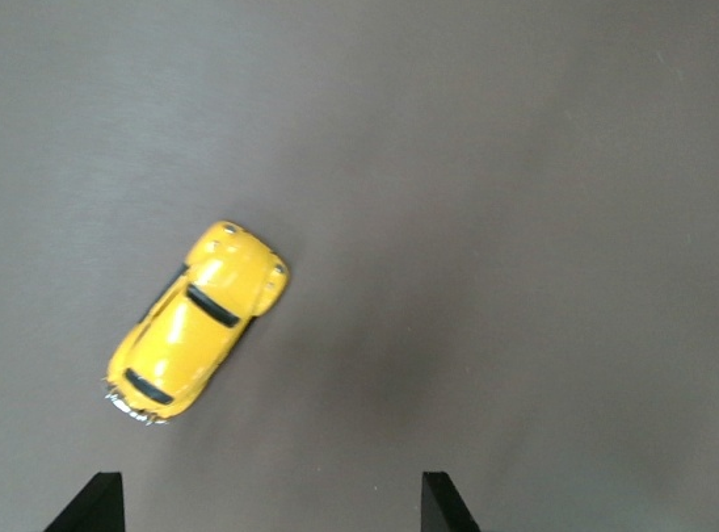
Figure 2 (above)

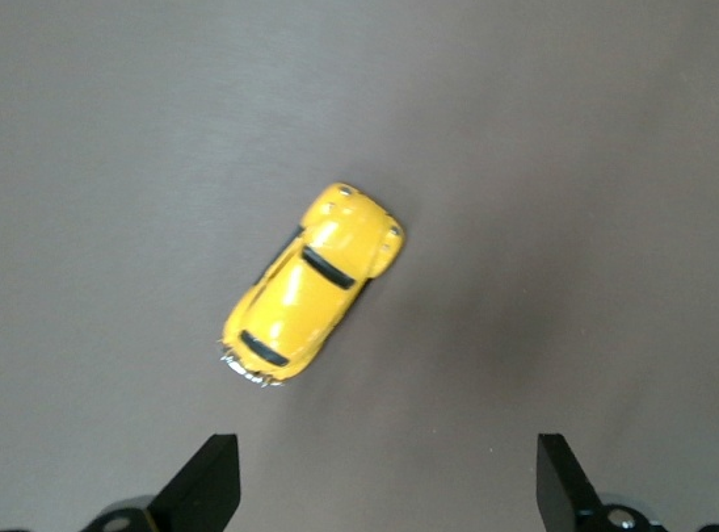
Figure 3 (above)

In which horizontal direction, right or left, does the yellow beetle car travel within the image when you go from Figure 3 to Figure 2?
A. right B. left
B
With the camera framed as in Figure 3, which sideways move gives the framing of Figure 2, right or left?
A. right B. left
A
